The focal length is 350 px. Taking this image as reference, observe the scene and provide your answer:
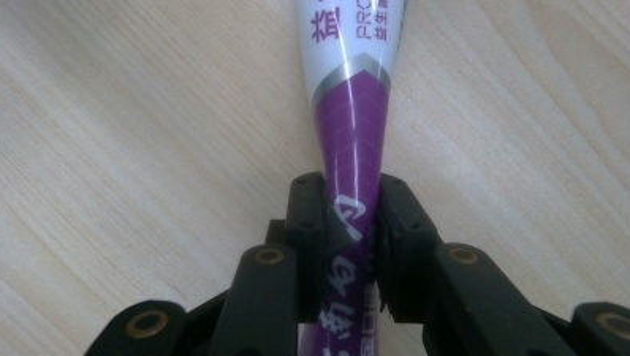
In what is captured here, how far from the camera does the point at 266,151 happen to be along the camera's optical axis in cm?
12.3

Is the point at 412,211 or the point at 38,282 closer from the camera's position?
the point at 412,211

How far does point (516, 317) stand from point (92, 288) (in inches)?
5.58

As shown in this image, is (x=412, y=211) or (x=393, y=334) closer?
(x=412, y=211)

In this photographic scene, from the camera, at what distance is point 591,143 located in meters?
0.120

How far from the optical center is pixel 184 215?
0.127 m

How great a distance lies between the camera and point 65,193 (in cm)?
12.7

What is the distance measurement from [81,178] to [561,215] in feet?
0.576

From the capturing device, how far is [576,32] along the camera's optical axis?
0.116m

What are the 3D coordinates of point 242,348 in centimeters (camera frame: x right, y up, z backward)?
(-1.0, -2.4, -4.7)

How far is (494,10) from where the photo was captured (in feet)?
0.382

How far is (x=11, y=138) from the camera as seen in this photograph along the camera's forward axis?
0.126 m

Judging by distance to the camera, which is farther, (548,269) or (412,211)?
(548,269)

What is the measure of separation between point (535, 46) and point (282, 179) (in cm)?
9.9

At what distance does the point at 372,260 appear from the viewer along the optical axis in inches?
3.27

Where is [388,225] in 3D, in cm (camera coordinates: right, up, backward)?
(1.6, -1.1, -7.7)

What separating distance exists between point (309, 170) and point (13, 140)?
11.1cm

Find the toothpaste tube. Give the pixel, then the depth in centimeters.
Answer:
(352,121), 7.9 centimeters
